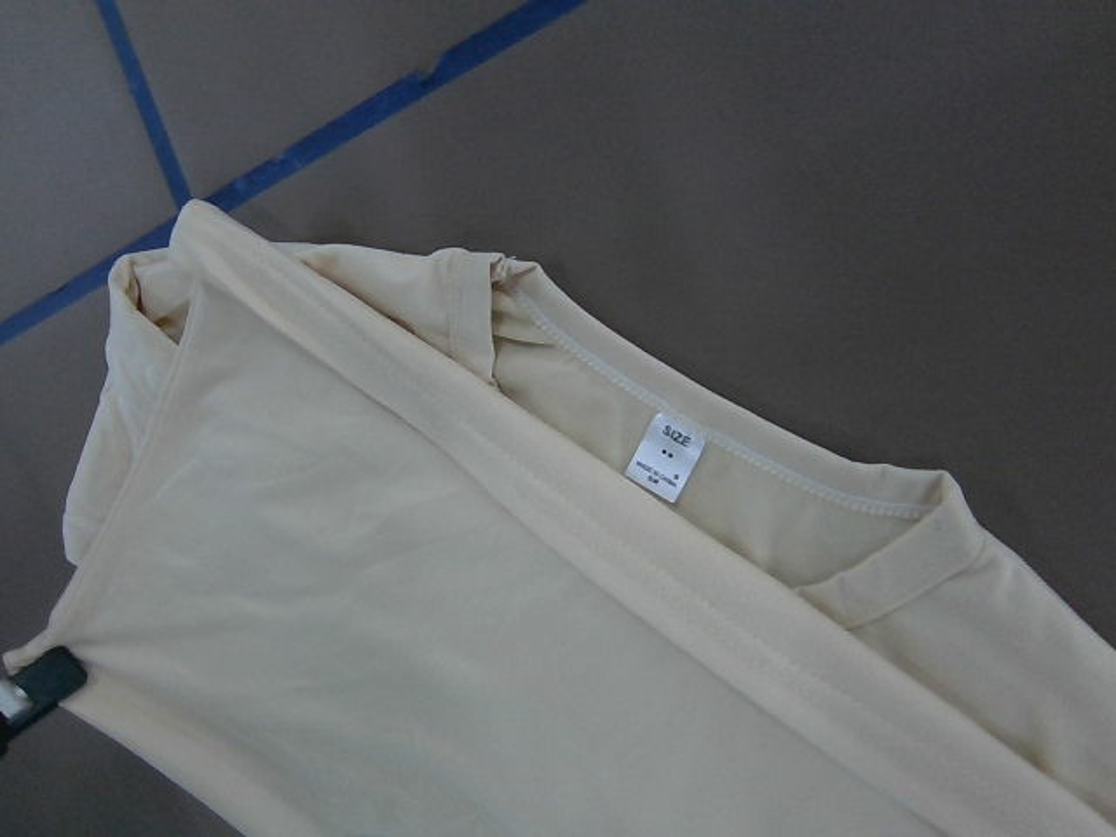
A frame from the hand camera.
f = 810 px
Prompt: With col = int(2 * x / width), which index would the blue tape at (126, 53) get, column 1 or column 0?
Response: Column 0

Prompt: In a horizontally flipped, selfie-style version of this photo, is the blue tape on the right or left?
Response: Right

